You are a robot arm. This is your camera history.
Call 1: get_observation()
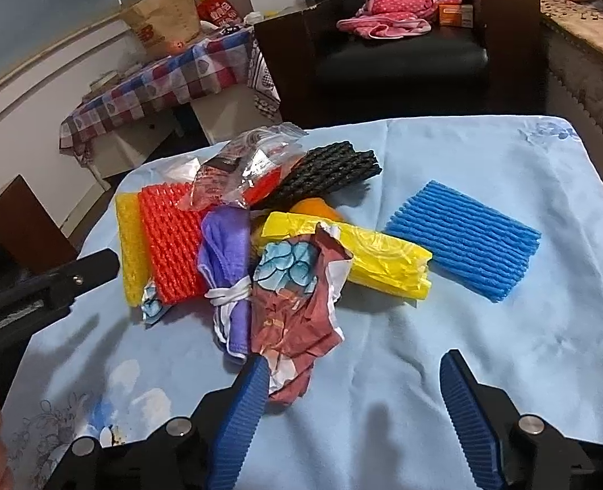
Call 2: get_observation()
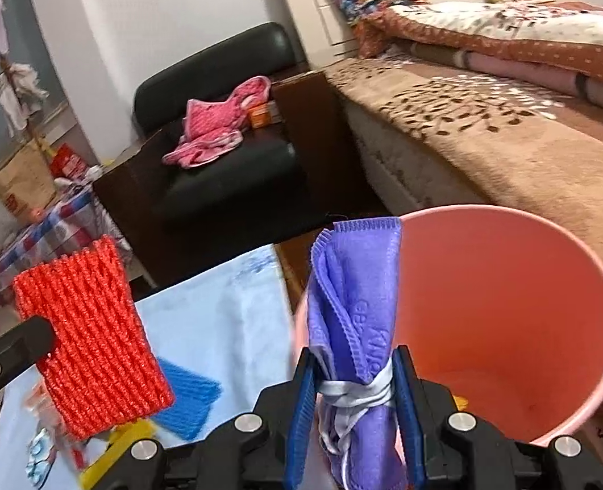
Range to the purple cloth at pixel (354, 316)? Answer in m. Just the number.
0.112
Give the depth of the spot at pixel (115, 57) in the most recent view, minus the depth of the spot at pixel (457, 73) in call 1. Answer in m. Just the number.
0.562
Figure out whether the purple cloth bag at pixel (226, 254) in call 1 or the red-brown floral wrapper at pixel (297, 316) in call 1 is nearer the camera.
red-brown floral wrapper
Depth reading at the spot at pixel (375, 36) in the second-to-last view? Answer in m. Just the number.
1.010
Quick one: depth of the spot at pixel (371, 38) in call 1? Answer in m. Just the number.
1.019
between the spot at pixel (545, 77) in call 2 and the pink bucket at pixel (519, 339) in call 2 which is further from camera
spot at pixel (545, 77) in call 2
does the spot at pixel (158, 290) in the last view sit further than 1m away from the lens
Yep.
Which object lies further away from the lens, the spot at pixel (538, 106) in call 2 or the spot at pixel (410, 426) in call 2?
spot at pixel (538, 106) in call 2
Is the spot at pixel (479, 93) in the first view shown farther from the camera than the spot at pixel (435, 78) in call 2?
Yep.
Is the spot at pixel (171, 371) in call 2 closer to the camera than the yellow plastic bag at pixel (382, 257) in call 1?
Nope.
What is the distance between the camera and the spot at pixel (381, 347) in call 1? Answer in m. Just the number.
0.175
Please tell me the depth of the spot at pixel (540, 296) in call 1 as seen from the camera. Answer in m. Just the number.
0.160
